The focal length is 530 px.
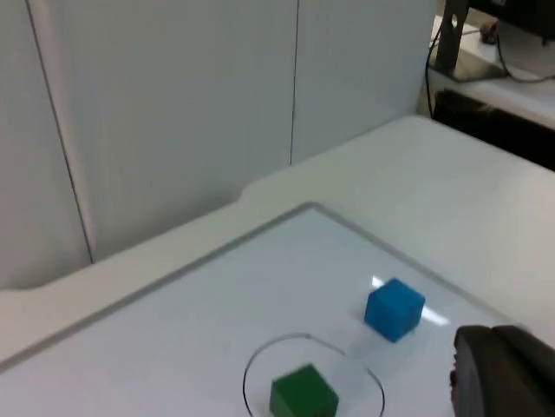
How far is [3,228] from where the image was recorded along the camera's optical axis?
66.2cm

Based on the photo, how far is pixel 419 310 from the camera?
0.640 m

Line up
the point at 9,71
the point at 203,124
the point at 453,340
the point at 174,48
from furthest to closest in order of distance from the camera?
the point at 203,124, the point at 174,48, the point at 453,340, the point at 9,71

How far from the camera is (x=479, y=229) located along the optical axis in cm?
84.1

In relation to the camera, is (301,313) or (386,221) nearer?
(301,313)

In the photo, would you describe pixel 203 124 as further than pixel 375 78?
No

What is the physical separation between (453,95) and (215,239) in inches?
34.47

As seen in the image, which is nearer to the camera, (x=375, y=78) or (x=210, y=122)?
(x=210, y=122)

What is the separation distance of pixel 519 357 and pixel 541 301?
693mm

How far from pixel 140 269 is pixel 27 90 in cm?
26.5

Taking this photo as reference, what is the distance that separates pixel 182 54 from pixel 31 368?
1.400ft

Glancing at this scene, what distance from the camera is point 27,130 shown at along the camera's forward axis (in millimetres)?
620

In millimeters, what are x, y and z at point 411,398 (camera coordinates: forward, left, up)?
(577, -140, -194)

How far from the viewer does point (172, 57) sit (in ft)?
2.303

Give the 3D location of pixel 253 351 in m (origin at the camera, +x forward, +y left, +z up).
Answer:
(0.618, 0.032, -0.155)

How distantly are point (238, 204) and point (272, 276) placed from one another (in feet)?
0.615

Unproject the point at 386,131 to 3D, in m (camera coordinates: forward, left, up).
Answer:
(1.100, -0.217, 0.178)

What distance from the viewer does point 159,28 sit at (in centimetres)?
66.8

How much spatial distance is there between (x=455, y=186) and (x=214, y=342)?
536mm

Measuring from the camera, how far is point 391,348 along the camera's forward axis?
0.630 metres

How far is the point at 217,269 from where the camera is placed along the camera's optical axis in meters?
0.728

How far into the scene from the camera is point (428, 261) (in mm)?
773

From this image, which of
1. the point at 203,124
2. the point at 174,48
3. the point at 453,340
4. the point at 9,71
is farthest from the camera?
the point at 203,124
